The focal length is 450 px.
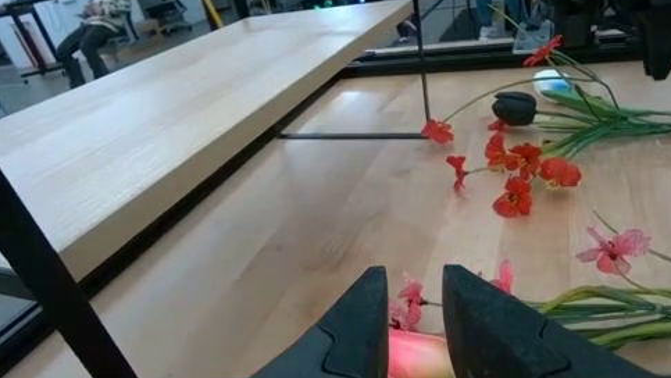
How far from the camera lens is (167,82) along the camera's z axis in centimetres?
31.0

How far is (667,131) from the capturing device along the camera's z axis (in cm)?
40.5

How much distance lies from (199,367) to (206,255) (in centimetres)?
12.6

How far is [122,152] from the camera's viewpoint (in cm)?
20.5

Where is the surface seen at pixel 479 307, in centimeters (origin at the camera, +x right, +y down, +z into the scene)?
(2.6, 2.1, 7.8)

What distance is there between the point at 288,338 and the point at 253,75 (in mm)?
167

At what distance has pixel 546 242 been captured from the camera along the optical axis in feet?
1.027

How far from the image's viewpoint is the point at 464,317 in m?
0.082

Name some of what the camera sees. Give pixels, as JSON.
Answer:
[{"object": "person", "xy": [96, 9]}]

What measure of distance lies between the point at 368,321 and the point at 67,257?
10.6cm

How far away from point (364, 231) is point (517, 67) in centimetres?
42.4

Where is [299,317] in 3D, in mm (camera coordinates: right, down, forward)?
(-24, 87, 305)

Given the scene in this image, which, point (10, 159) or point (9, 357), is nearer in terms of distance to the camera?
point (10, 159)

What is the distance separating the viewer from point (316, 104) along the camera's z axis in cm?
68.5

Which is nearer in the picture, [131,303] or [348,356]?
[348,356]

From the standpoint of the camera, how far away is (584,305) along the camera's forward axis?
0.238m

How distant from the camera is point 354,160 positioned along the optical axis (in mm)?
492

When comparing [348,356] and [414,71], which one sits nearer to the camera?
[348,356]
